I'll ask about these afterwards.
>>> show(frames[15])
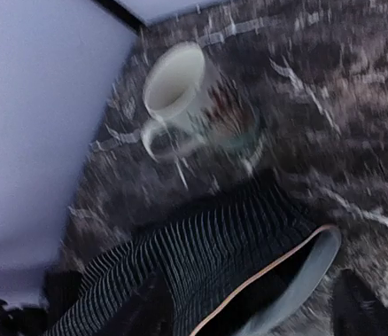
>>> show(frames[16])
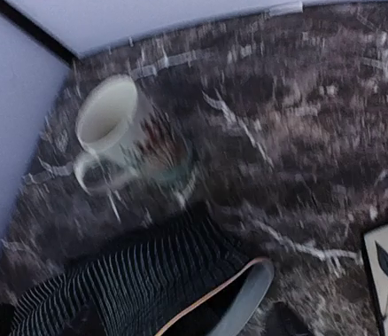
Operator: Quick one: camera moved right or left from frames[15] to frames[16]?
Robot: right
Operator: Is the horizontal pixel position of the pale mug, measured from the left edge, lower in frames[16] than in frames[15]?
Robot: yes
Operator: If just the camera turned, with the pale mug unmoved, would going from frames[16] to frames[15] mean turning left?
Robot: yes
